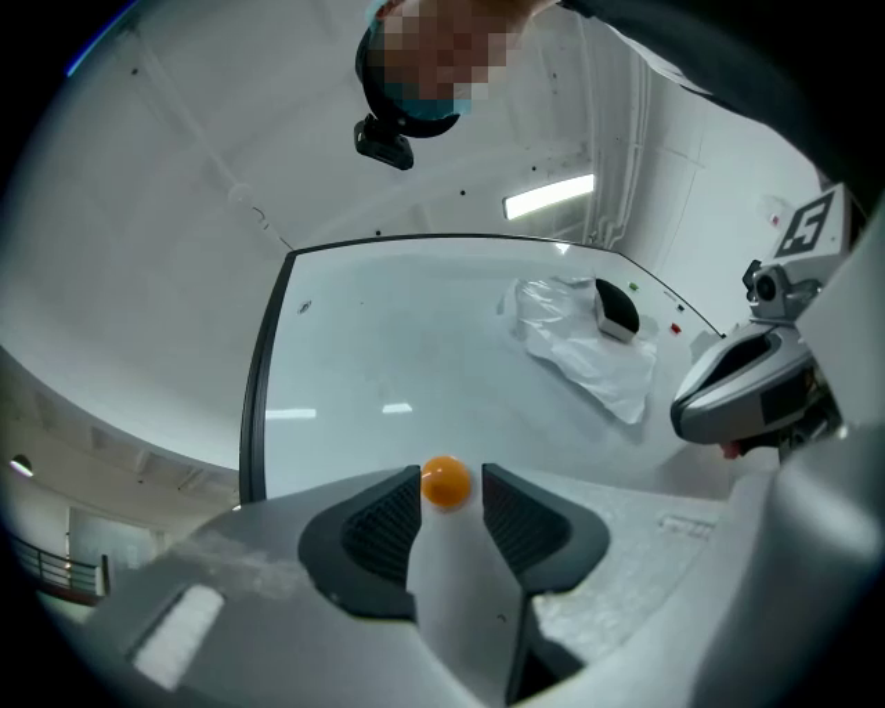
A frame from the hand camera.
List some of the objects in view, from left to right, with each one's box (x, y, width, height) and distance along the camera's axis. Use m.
orange ball: [420, 456, 52, 53]; 0.111 m
clear plastic bag: [499, 277, 158, 148]; 0.236 m
black and white eraser: [595, 279, 45, 64]; 0.235 m

